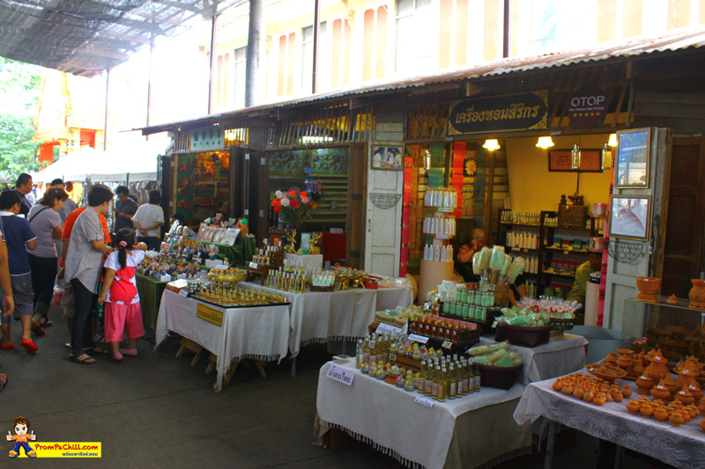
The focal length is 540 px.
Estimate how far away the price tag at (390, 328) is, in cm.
474.2
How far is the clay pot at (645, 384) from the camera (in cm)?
326.4
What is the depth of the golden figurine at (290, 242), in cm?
687.3
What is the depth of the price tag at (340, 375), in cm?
393.4
